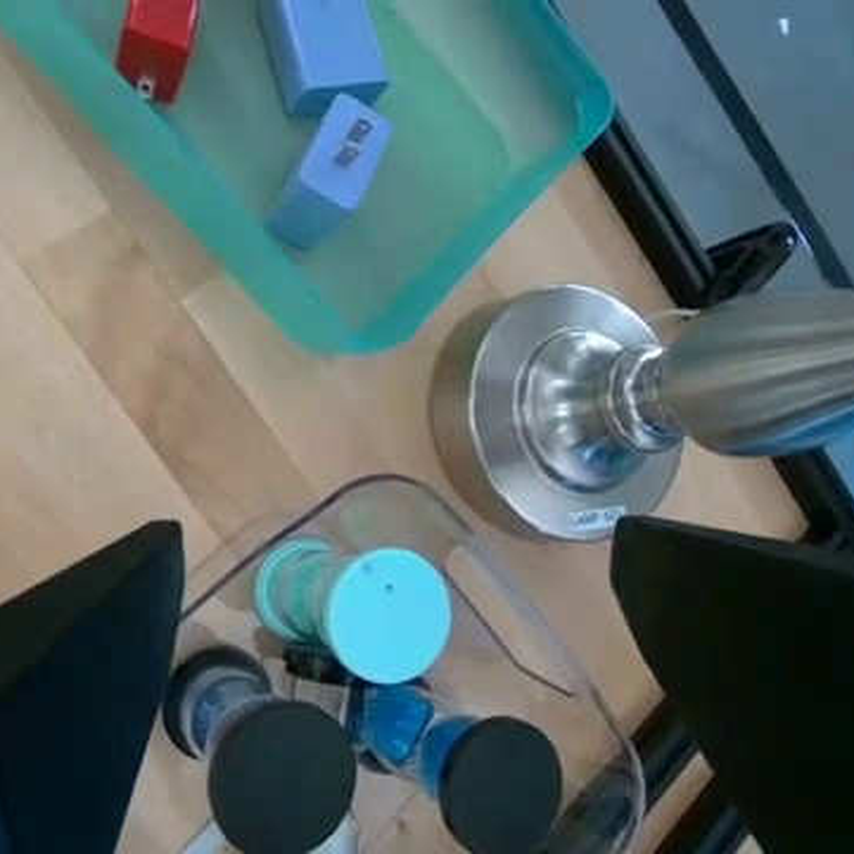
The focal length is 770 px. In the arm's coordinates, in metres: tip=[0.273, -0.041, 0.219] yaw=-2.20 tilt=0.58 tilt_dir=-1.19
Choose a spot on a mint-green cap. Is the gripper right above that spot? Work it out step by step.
Mint-green cap: pixel (387, 610)
Spot straight below the gripper: (178, 531)
Offset right in the picture ≈ 0.055 m
Offset up in the picture ≈ -0.024 m
Picture right, in the arm's axes = (cos(yaw), sin(yaw)) = (cos(-2.20), sin(-2.20)) = (-0.589, -0.808)
Picture up, in the arm's axes = (-sin(yaw), cos(yaw)) = (0.808, -0.589)
Move = offset right × picture right + offset up × picture up = 0.055 × (-0.589, -0.808) + (-0.024) × (0.808, -0.589) = (-0.052, -0.030) m
New position = tip + move = (0.273, -0.041) + (-0.052, -0.030) = (0.221, -0.071) m
Distance to move = √((-0.052)² + (-0.030)²) = 0.060 m
Lined up (within 0.02 m)? 0.060 ≥ 0.02, so no
